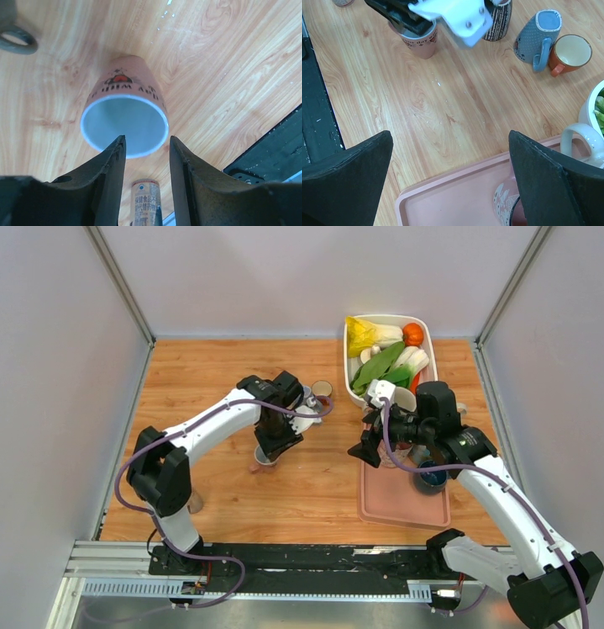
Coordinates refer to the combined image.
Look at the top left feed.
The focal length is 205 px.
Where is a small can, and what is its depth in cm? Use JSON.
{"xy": [146, 202], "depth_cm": 32.7}
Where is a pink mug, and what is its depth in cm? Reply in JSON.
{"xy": [121, 87], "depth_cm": 14.3}
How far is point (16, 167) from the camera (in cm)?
32.7
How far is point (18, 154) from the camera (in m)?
0.307
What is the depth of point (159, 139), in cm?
16.5
